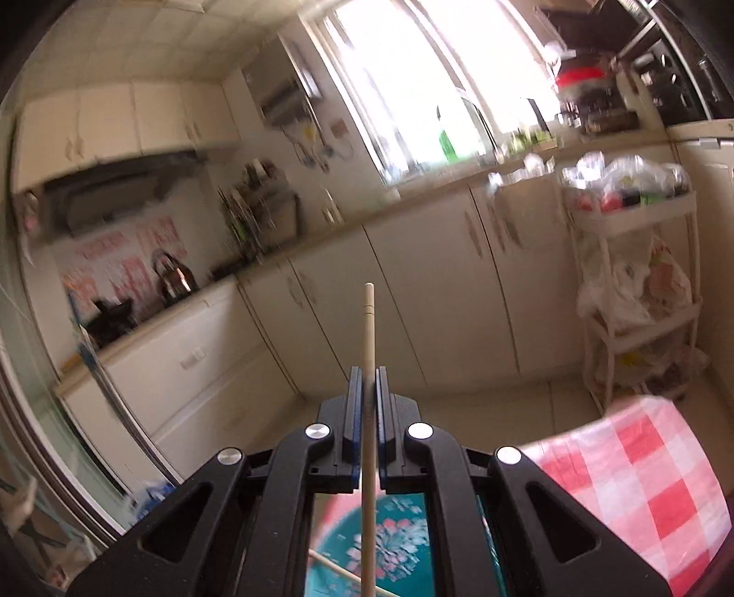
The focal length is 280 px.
**Find the depth of the point at (424, 81).
[a] 74.2in
[b] 43.8in**
b

**The point at (324, 393): more than 72in from the lens or not?
[a] No
[b] Yes**
a

**So how much further back is the point at (214, 440) than the point at (560, 250), then?
[a] 5.0in
[b] 8.0in
[c] 3.2in
[d] 12.8in**
d

**Tell me how far into the scene the point at (412, 171) sits, measured from the camera.
[a] 95.5in
[b] 51.3in**
b

**The point at (228, 290) is further than the point at (337, 507) by how much?
[a] 64.1in
[b] 36.3in**
b

**If I drew a straight line from the point at (337, 507) to the point at (412, 171), how long would it be?
[a] 25.8in
[b] 55.3in
[c] 17.7in
[d] 37.8in**
b

